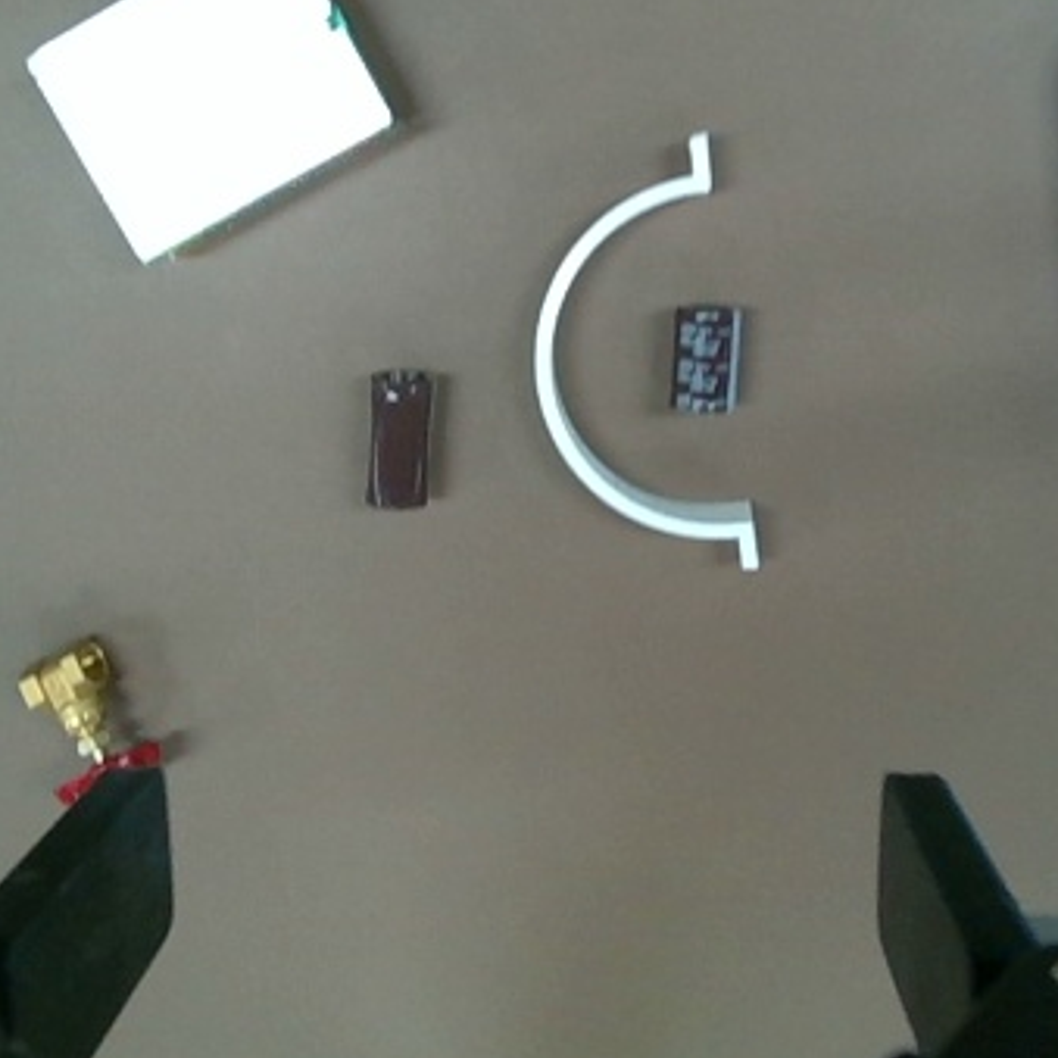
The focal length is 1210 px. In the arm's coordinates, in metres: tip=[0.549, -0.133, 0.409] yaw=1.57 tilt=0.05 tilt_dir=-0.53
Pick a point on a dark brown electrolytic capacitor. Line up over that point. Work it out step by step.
Dark brown electrolytic capacitor: pixel (397, 391)
Where the gripper would land: (602, 396)
Offset right in the image: about -0.093 m
Offset up in the image: about 0.007 m
Image right, in the arm's axes = (cos(yaw), sin(yaw)) = (cos(1.57), sin(1.57)) = (0.001, 1.000)
Image up, in the arm's axes = (-sin(yaw), cos(yaw)) = (-1.000, 0.001)
Move = offset right * image right + offset up * image up = -0.093 * (0.001, 1.000) + 0.007 * (-1.000, 0.001) = (-0.007, -0.093) m
Goal = tip + move = (0.549, -0.133) + (-0.007, -0.093) = (0.542, -0.226) m
Length of the move = sqrt((-0.007)^2 + (-0.093)^2) = 0.093 m
Lined up already (within 0.02 m)? 0.093 >= 0.02, so no
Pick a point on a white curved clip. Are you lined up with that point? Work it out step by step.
White curved clip: pixel (697, 522)
Where the gripper would land: (602, 396)
Offset right in the image: about 0.043 m
Offset up in the image: about -0.057 m
Image right, in the arm's axes = (cos(yaw), sin(yaw)) = (cos(1.57), sin(1.57)) = (0.001, 1.000)
Image up, in the arm's axes = (-sin(yaw), cos(yaw)) = (-1.000, 0.001)
Move = offset right * image right + offset up * image up = 0.043 * (0.001, 1.000) + (-0.057) * (-1.000, 0.001) = (0.057, 0.043) m
Goal = tip + move = (0.549, -0.133) + (0.057, 0.043) = (0.606, -0.090) m
Length of the move = sqrt(0.057^2 + 0.043^2) = 0.071 m
Lined up (within 0.02 m)? 0.071 >= 0.02, so no
